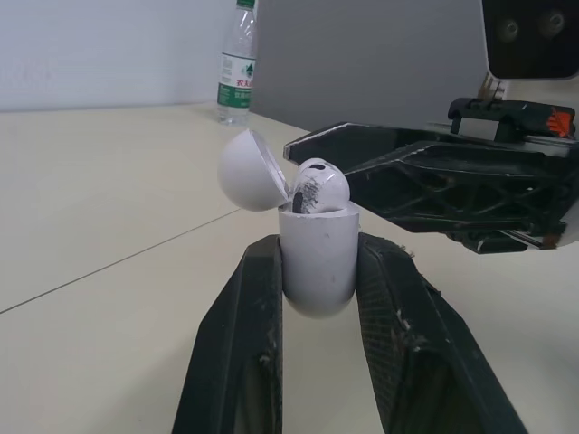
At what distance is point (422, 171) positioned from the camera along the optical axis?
0.318 feet

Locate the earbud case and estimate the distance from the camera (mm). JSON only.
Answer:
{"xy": [314, 261], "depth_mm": 82}

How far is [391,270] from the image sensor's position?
73mm

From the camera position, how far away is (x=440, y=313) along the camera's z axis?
2.56 inches

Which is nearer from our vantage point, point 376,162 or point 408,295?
point 408,295

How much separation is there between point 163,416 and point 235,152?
14.6cm

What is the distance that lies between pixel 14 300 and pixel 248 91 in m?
0.549

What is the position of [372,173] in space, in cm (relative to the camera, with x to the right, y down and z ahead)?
(2.3, -1.2, 9.8)

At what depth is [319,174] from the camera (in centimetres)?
8.4

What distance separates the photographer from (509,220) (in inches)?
4.46

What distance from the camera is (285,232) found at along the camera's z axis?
8.4cm

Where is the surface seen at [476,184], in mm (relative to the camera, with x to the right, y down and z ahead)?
(54, -10, 102)

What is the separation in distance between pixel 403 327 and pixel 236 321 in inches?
1.15

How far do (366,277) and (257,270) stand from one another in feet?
0.082

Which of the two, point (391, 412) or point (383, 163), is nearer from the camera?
point (391, 412)

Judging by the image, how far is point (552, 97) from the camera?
12.4 cm

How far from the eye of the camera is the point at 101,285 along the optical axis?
23.8cm

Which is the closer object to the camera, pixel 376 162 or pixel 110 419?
pixel 376 162
